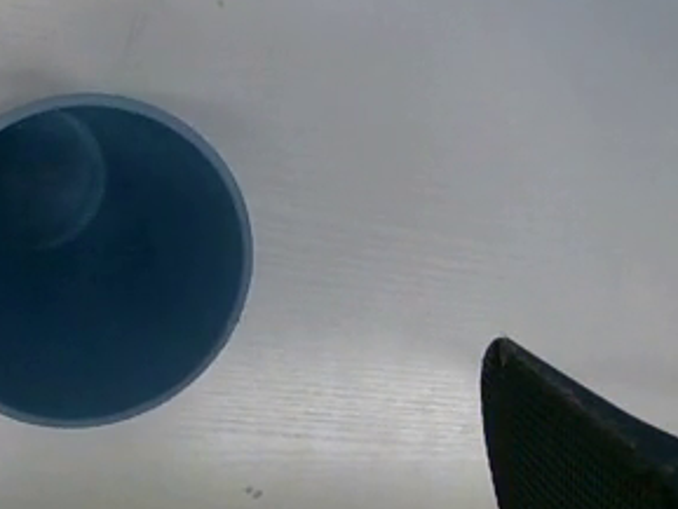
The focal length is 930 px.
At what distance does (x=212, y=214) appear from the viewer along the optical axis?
0.26 meters

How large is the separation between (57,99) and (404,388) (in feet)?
0.85

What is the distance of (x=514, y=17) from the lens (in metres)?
0.41

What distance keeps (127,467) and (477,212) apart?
0.630 feet

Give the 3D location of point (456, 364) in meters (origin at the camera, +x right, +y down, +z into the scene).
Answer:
(0.054, 0.052, 0.443)

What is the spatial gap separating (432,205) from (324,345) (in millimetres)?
79

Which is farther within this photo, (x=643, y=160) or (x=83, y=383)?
(x=643, y=160)

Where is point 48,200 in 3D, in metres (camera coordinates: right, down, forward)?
(-0.111, -0.021, 0.343)

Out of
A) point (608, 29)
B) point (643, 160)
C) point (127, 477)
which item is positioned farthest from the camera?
point (643, 160)

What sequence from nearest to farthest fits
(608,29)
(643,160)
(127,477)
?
(127,477) < (608,29) < (643,160)

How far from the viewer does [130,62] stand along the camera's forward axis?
344 millimetres

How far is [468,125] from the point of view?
413 millimetres

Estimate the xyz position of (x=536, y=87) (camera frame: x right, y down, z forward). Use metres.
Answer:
(0.087, -0.075, 0.424)

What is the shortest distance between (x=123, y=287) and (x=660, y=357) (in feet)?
1.00

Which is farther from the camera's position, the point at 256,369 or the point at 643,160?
the point at 643,160

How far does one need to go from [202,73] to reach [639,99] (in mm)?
215

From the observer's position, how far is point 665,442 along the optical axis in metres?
0.10

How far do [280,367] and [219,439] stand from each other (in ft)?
0.14

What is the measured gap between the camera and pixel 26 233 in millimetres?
343

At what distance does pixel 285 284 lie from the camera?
15.55 inches

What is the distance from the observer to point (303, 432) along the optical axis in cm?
41.8

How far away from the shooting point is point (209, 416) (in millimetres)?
396

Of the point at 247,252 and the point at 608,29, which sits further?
the point at 608,29
